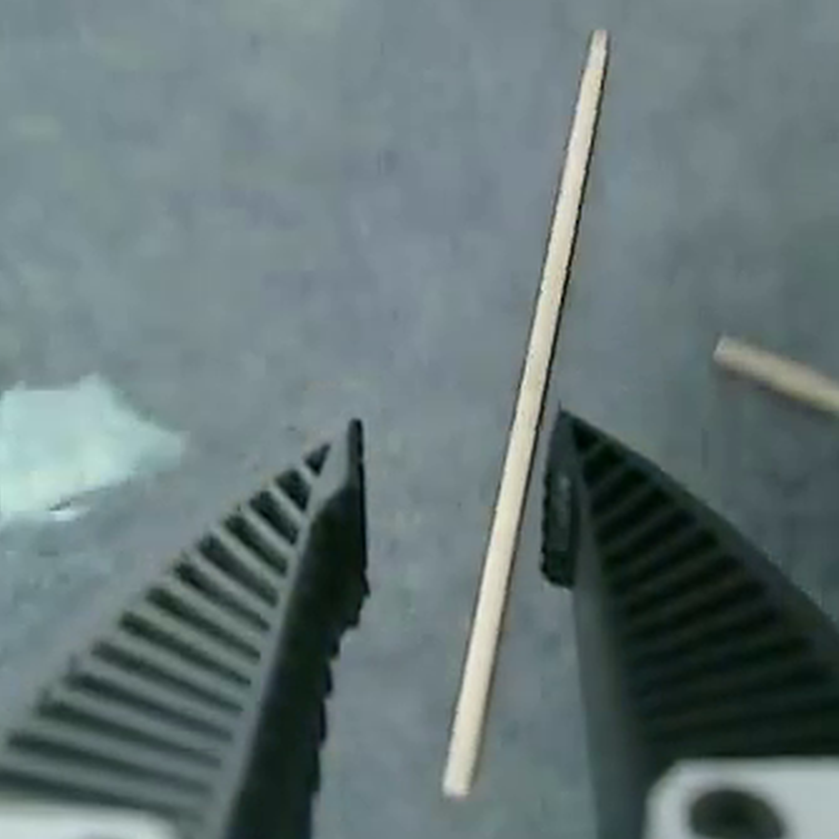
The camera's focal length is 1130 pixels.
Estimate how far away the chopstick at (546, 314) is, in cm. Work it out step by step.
True size ≈ 19.6 cm
Endpoints: (454, 798), (600, 31)
Size in the image = sqrt((600 - 454)^2 + (798 - 31)^2) = 781 px
Depth = focal length * true size / size in the image = 1130 * 19.6 / 781 = 28.4 cm
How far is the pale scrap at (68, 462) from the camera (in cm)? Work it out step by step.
True size ≈ 3.6 cm
Endpoints: (55, 387), (79, 517)
Size in the image = sqrt((79 - 55)^2 + (517 - 387)^2) = 132 px
Depth = focal length * true size / size in the image = 1130 * 3.6 / 132 = 30.8 cm
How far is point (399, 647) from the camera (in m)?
0.254
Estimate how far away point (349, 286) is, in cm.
29.4
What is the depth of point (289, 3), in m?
0.339
